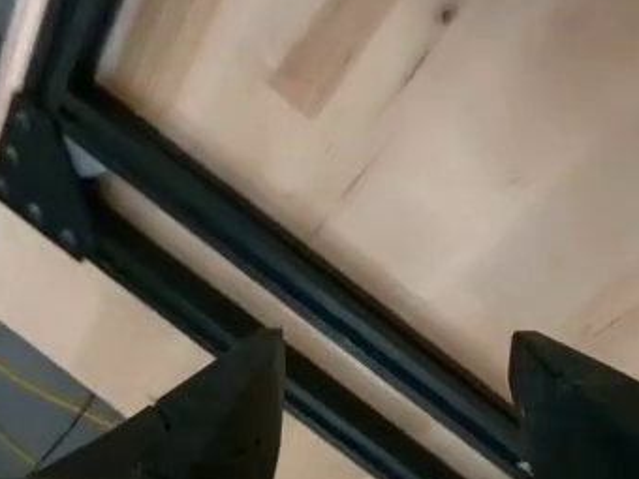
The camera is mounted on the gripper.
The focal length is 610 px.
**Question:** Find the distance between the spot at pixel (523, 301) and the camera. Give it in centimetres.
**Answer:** Maybe 25.6 cm.

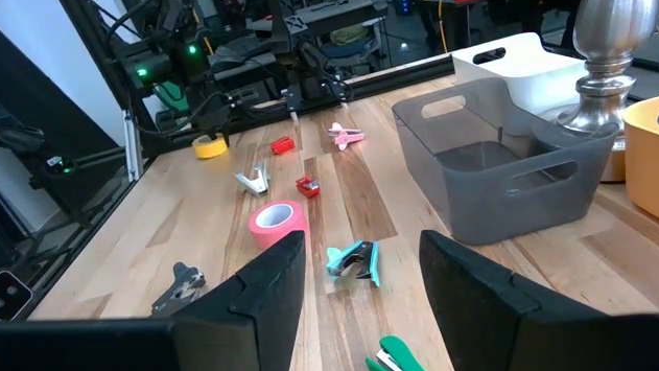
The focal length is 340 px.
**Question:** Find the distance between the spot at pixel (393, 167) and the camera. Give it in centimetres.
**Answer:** Maybe 44.8 cm.

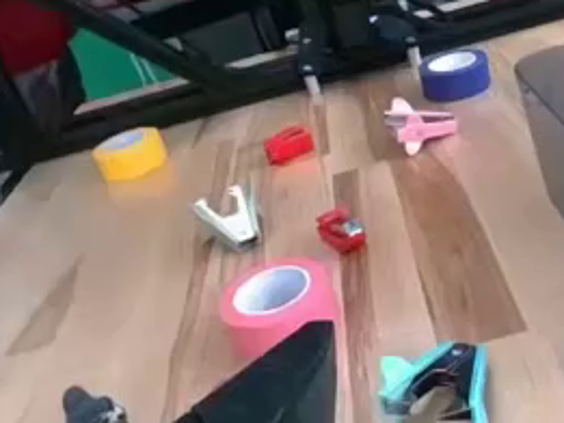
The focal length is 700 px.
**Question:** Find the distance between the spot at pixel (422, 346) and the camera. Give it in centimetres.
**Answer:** Maybe 33.6 cm.

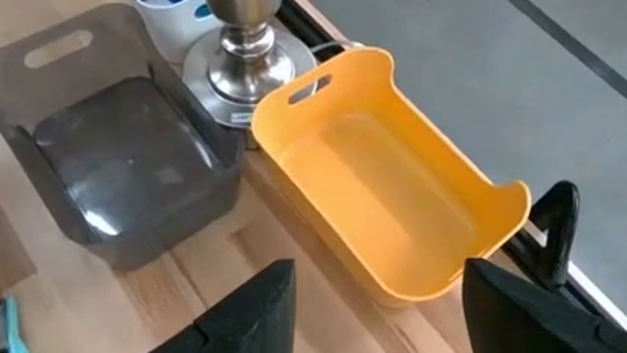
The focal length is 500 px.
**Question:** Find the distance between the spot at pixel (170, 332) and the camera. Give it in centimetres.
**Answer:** Maybe 38.4 cm.

